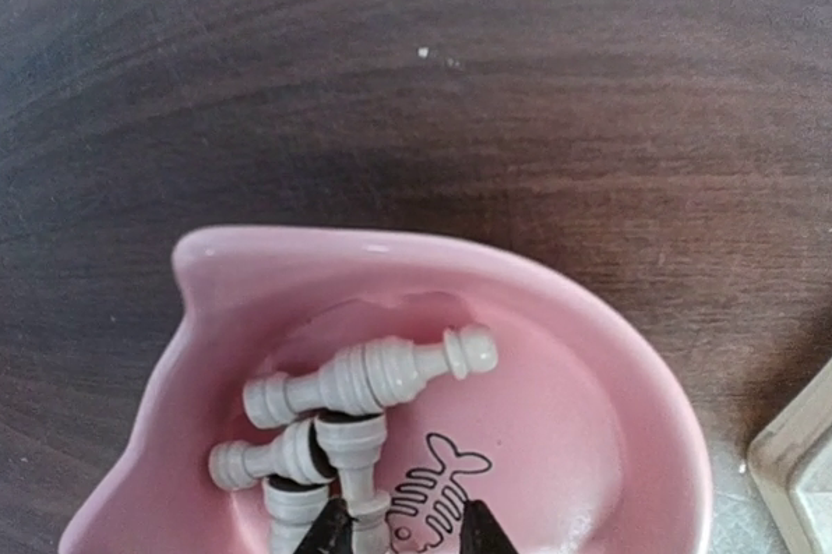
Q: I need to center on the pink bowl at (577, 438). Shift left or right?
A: Right.
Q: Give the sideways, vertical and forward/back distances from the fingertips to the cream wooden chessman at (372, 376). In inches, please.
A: 0.3 inches to the left, 1.1 inches up, 0.7 inches forward.
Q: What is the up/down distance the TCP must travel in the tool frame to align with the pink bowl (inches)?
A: 0.4 inches up.
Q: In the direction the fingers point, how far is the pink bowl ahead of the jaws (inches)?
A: 0.5 inches.
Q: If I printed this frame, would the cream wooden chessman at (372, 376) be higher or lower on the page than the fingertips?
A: Higher.
